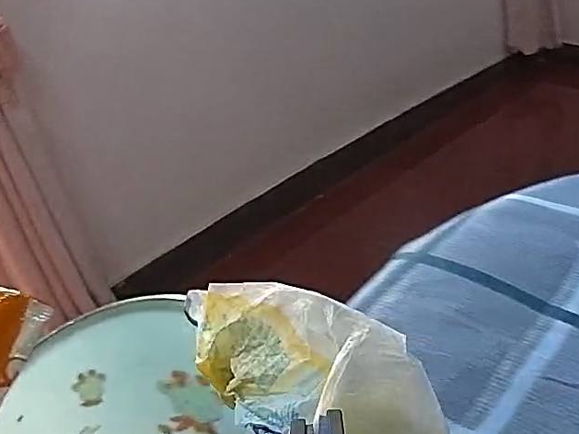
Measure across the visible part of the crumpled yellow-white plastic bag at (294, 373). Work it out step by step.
Physical size: about 7.7 cm
Opposite edges: (196, 338), (449, 429)
Size in pixels = sqrt((449 - 196)^2 + (429 - 338)^2) = 269 px
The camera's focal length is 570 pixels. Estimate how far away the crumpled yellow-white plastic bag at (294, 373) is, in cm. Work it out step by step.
Distance = focal length * physical size / size in pixels = 570 * 7.7 / 269 = 16.3 cm
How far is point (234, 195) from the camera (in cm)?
152.4
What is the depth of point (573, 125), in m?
1.926
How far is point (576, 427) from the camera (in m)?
0.251
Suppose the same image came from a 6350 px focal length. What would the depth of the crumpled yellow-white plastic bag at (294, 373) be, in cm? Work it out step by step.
Distance = focal length * physical size / size in pixels = 6350 * 7.7 / 269 = 181.8 cm
